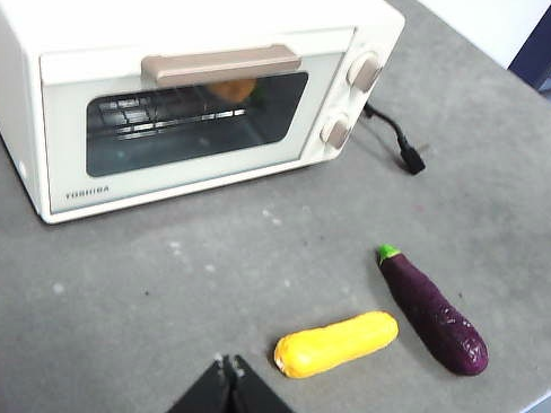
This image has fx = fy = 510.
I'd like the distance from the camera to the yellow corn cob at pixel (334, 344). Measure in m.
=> 0.452 meters
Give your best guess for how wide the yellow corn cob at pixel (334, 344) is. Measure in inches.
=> 1.4 inches
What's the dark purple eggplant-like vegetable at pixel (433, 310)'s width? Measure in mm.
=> 43 millimeters
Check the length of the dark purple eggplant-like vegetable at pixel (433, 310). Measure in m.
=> 0.157 meters
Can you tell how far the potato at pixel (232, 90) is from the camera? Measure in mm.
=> 468 millimeters
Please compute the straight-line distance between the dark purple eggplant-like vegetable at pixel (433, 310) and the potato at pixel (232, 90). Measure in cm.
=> 29.0 centimeters
